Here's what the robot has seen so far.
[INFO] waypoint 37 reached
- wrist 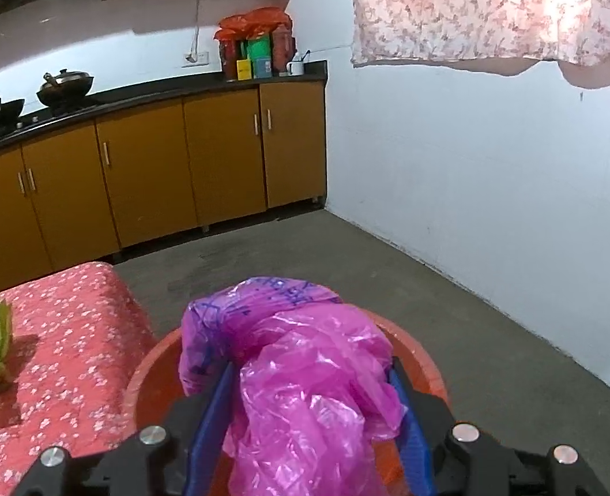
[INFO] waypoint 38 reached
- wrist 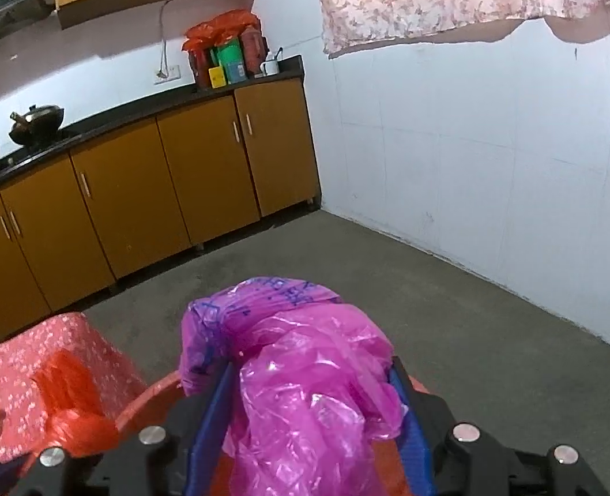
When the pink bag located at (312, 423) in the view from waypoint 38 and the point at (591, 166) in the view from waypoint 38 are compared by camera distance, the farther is the point at (591, 166) in the view from waypoint 38.
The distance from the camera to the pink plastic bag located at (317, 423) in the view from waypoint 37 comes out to 8 cm.
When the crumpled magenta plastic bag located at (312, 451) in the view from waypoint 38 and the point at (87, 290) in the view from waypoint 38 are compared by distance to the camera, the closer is the crumpled magenta plastic bag located at (312, 451) in the view from waypoint 38.
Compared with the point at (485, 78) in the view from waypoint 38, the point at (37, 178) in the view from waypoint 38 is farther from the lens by 34 cm.
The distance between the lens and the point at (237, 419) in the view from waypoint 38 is 10 cm.
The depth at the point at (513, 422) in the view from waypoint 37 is 71 cm.
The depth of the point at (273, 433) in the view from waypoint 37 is 8 cm.
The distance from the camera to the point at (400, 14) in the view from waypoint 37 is 114 cm.
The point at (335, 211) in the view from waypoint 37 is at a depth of 201 cm.
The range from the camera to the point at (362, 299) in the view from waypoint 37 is 127 cm.
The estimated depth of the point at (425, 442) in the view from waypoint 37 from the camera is 7 cm.
